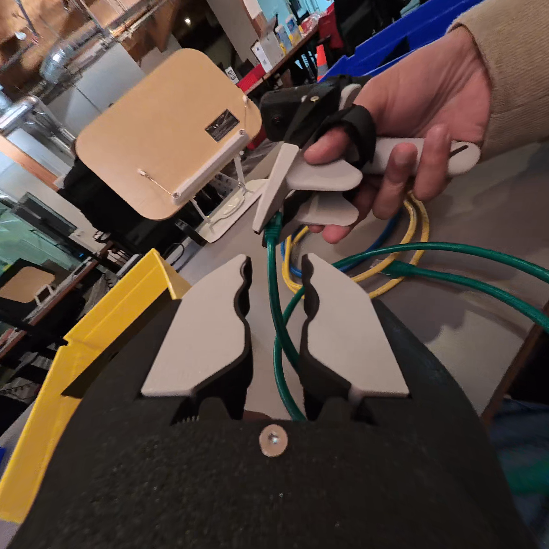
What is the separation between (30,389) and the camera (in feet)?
7.50

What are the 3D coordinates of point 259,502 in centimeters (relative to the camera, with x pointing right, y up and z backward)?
(-0.3, -3.9, -4.1)

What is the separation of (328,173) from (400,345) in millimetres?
127

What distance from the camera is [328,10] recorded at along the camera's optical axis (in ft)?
8.15

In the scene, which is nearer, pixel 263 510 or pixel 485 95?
pixel 263 510

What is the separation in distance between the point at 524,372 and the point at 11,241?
6993mm

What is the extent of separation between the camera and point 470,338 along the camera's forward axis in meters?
0.16

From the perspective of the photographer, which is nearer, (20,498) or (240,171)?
(20,498)

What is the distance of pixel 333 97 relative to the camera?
0.17 meters

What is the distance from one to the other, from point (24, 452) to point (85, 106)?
6.66 m

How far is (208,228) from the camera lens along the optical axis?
665 mm

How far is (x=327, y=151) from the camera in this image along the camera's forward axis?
0.524 feet

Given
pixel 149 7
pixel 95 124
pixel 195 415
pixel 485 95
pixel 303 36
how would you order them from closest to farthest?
1. pixel 195 415
2. pixel 485 95
3. pixel 95 124
4. pixel 303 36
5. pixel 149 7

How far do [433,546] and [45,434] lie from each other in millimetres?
374

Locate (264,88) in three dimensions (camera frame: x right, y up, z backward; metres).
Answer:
(-0.113, 2.024, -2.586)

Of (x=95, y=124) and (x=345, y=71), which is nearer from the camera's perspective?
(x=95, y=124)

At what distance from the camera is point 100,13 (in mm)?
3913

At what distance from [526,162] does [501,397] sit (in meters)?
0.21

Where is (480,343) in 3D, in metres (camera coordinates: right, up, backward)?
(0.136, -0.046, -0.155)

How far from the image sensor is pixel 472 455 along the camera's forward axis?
0.05m

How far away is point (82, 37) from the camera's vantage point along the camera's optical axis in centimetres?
386.3

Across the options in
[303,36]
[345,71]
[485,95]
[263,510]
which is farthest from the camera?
[303,36]

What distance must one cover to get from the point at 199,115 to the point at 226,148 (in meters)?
0.10
